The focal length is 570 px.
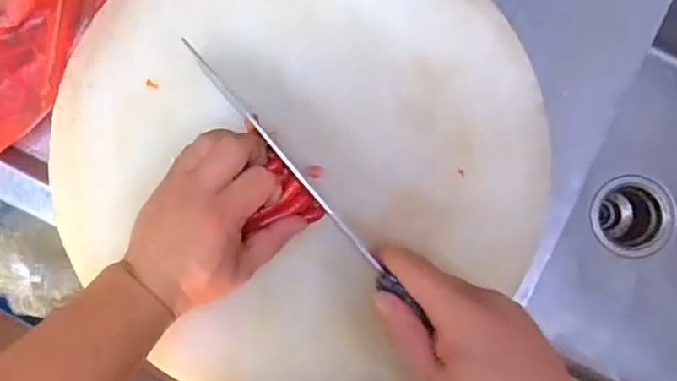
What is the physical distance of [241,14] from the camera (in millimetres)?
451

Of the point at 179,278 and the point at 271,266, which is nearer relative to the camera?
the point at 179,278

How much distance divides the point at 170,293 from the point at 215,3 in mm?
230

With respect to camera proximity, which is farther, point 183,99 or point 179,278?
point 183,99

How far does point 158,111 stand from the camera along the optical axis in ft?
1.445

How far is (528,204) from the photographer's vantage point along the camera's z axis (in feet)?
1.586

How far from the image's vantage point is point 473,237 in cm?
47.6

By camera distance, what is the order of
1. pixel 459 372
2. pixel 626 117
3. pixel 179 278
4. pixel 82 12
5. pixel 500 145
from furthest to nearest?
pixel 626 117 → pixel 500 145 → pixel 82 12 → pixel 179 278 → pixel 459 372

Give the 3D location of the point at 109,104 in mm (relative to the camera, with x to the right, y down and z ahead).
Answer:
(-181, -68, 429)

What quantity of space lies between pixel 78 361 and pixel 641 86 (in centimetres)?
77.9

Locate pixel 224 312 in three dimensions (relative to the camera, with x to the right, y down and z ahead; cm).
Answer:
(-9.2, 9.6, 44.9)

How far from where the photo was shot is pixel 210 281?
38.6 centimetres

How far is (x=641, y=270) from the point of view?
0.883 m

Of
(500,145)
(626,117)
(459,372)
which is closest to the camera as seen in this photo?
(459,372)

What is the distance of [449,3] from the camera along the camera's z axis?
1.559 ft

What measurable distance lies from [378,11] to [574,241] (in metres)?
0.539

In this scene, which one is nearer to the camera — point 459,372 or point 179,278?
point 459,372

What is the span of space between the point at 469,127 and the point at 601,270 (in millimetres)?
499

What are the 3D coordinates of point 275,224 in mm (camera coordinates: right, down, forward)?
(-48, 25, 427)

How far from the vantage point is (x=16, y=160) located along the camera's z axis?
46.3cm

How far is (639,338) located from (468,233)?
0.548 meters

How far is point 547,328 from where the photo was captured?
89.0cm
